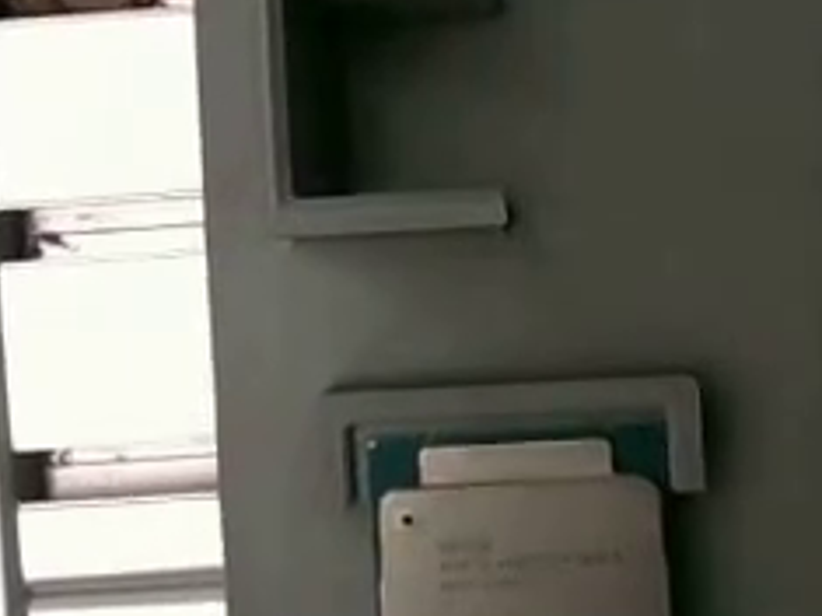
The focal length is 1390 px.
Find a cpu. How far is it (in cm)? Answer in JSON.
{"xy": [522, 610], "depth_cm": 20.5}
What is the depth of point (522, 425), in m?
0.208
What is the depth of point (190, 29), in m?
0.226
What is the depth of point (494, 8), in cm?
21.6
